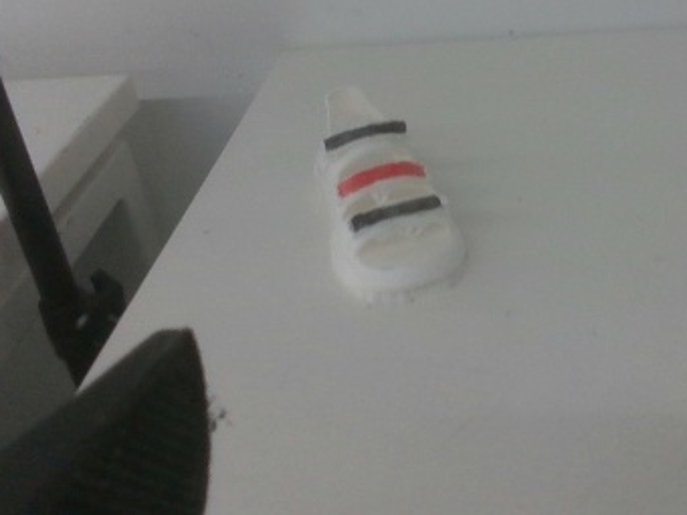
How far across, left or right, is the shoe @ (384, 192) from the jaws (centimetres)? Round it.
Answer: About 4 centimetres to the left.
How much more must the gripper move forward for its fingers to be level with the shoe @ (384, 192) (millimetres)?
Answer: Close to 277 millimetres.
